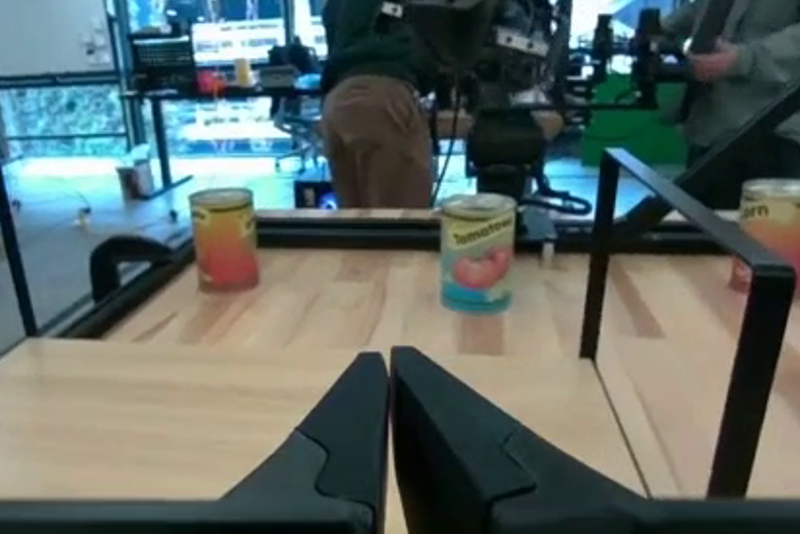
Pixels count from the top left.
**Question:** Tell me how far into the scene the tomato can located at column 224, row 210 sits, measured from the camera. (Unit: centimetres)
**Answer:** 63.3 centimetres

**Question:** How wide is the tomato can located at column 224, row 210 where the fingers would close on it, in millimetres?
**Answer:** 64 millimetres

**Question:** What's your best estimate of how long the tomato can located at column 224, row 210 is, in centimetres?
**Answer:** 10.5 centimetres

